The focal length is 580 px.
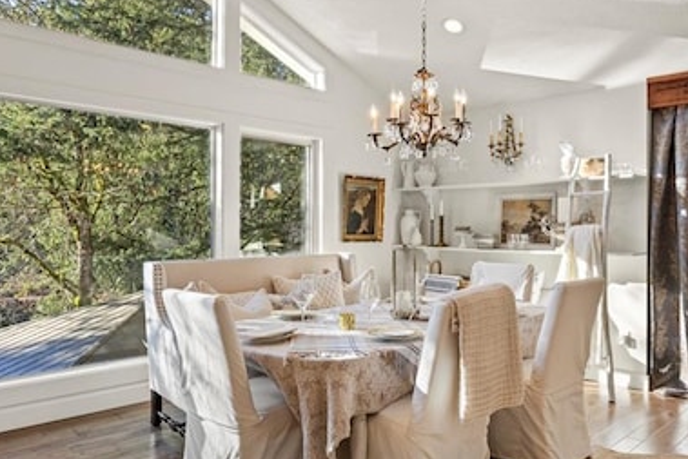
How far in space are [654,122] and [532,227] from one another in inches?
54.6

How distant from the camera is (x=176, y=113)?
4584mm

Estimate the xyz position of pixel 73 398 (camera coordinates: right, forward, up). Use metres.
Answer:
(-1.85, 4.09, -1.16)

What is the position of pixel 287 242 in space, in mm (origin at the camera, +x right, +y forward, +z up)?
(-519, 5471, -118)

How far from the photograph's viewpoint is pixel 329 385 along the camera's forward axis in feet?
7.58

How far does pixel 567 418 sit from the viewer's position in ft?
9.93

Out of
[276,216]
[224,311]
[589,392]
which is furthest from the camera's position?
[276,216]

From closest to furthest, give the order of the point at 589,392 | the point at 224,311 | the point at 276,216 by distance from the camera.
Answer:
the point at 224,311 < the point at 589,392 < the point at 276,216

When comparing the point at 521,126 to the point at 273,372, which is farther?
the point at 521,126

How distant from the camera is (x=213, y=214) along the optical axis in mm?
4879

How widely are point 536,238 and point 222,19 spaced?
11.2 ft

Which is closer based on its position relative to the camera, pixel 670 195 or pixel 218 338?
pixel 218 338

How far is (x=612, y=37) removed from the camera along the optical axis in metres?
4.16

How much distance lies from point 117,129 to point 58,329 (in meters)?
1.49

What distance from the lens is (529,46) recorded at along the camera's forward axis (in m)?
4.54

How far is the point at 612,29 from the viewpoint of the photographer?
4.08 meters

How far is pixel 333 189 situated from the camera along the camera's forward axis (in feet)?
18.6

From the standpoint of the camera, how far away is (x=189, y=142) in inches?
188

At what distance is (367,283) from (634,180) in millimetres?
2413

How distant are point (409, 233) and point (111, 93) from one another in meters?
3.15

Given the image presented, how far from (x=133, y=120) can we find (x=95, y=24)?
709 mm

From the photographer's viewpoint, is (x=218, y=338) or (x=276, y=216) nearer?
(x=218, y=338)

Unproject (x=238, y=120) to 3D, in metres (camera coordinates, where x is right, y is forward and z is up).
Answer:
(-0.88, 4.94, 0.92)
